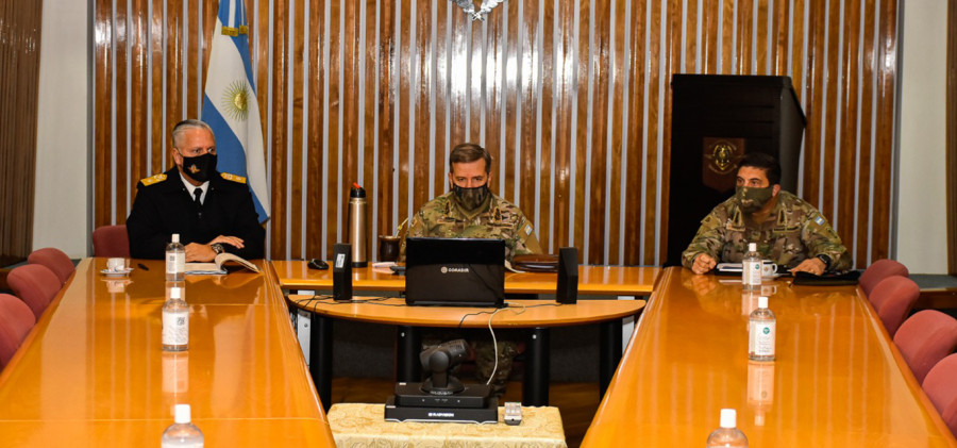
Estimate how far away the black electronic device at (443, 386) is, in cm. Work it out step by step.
Edge pixels: (384, 405), (497, 405)
Actual span ≈ 28.6 cm
Span in the image = 497 − 384 = 113 px
Focal length ≈ 1030 px
Depth = focal length × actual span ÷ span in the image = 1030 × 28.6 ÷ 113 = 260.7 cm
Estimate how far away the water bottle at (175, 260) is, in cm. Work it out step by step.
Edge pixels: (174, 233), (175, 282)
Actual span ≈ 20.4 cm
Span in the image = √((175 − 174)² + (282 − 233)²) = 49 px
Depth = focal length × actual span ÷ span in the image = 1030 × 20.4 ÷ 49 = 428.8 cm
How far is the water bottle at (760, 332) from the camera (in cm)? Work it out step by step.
Edge pixels: (763, 296), (761, 361)
Actual span ≈ 17.4 cm
Span in the image = √((763 − 761)² + (361 − 296)²) = 65 px
Depth = focal length × actual span ÷ span in the image = 1030 × 17.4 ÷ 65 = 275.7 cm
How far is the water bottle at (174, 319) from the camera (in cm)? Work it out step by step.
Edge pixels: (175, 286), (175, 351)
Actual span ≈ 17.3 cm
Span in the image = 351 − 286 = 65 px
Depth = focal length × actual span ÷ span in the image = 1030 × 17.3 ÷ 65 = 274.1 cm
